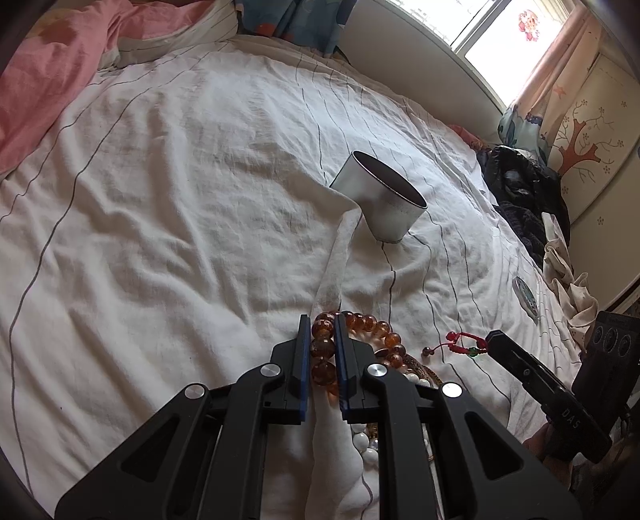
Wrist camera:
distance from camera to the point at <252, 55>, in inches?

around 19.7 in

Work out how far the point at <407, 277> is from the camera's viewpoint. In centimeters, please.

around 19.9 cm

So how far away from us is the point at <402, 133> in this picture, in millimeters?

around 639 mm

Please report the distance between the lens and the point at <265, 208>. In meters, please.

around 0.170 m

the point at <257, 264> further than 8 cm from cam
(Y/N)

Y

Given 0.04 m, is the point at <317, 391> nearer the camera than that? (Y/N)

N

